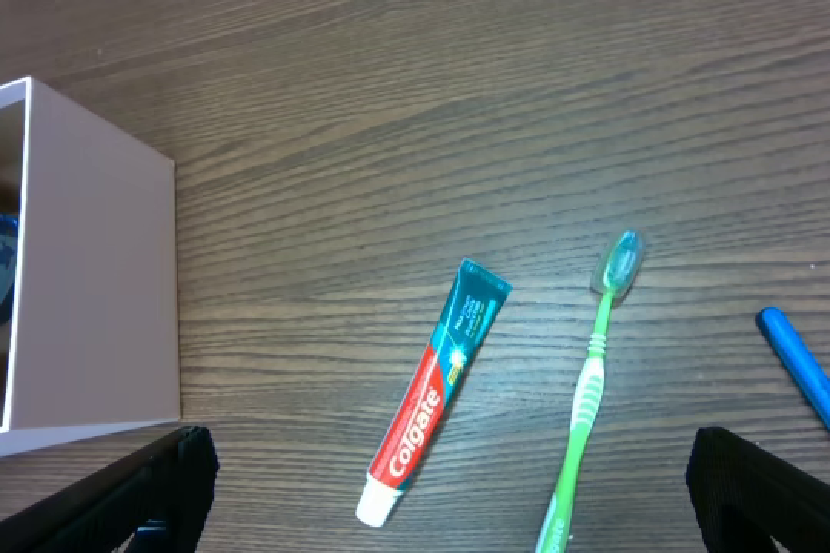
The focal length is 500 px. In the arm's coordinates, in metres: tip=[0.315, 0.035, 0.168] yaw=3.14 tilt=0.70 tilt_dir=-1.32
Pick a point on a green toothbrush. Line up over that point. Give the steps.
Green toothbrush: at (587, 383)
Going straight down, the gripper lands at: (515, 420)
Gap right in the picture ~ 0.037 m
Gap up in the picture ~ 0.019 m
Picture right, in the arm's axes = (cos(yaw), sin(yaw)) = (cos(3.14), sin(3.14)) = (-1.000, 0.002)
Picture up, in the arm's axes = (-sin(yaw), cos(yaw)) = (-0.002, -1.000)
Move = gap right * picture right + gap up * picture up = 0.037 * (-1.000, 0.002) + 0.019 * (-0.002, -1.000) = (-0.037, -0.019) m
Goal = tip + move = (0.315, 0.035) + (-0.037, -0.019) = (0.278, 0.016) m
Distance to move = sqrt((-0.037)**2 + (-0.019)**2) = 0.042 m
Lined up before the move (within 0.02 m)? 0.042 >= 0.02, so no
